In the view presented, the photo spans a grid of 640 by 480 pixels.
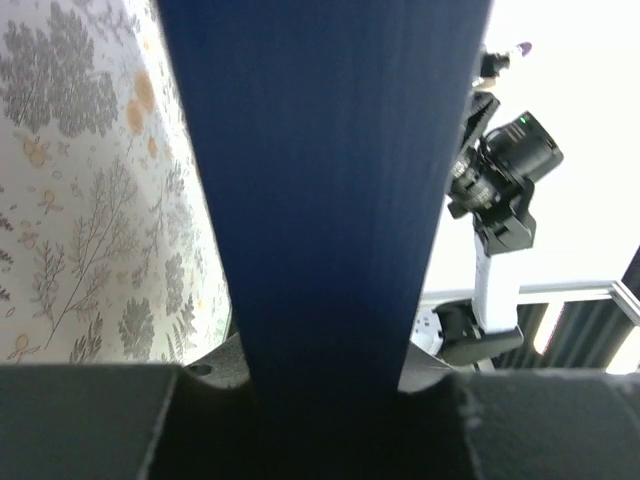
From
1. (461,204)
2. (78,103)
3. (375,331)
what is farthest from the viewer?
(461,204)

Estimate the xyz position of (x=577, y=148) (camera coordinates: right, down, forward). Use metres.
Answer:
(0.536, -0.198, 0.827)

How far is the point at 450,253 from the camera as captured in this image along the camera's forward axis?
946 mm

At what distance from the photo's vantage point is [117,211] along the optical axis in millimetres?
323

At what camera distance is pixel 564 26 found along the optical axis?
2.275 feet

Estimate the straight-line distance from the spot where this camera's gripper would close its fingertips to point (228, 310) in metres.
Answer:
0.520

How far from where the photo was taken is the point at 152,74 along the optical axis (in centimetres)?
41.0

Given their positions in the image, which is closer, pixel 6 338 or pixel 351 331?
pixel 351 331

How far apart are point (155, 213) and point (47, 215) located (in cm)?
15.3

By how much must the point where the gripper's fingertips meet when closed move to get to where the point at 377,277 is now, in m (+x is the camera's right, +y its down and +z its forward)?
(0.010, -0.014, -0.092)

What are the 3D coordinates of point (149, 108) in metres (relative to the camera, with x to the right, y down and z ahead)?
(-0.179, -0.135, 0.395)

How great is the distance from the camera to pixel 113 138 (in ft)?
1.062

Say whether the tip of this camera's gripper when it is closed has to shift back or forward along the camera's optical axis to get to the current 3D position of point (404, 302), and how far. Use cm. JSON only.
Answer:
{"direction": "back", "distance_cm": 8.9}

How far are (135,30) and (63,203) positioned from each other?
217 millimetres

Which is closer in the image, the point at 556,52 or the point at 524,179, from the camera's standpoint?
the point at 524,179

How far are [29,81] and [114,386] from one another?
0.281m

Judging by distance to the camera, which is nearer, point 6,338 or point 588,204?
point 6,338

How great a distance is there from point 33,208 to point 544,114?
85.6cm

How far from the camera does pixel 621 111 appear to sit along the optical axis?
789 mm

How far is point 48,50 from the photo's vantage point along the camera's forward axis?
253mm

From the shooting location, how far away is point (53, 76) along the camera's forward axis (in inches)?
10.07

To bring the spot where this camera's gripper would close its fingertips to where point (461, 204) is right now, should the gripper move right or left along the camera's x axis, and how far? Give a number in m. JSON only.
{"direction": "right", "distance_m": 0.166}

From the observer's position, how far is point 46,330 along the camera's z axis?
233 mm

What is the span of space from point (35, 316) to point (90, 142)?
13.5 cm

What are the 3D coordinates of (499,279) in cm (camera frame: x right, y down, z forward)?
(24.1, 5.3, 54.2)

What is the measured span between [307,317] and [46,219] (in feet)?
0.816

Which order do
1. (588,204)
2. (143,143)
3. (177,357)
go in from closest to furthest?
(143,143), (177,357), (588,204)
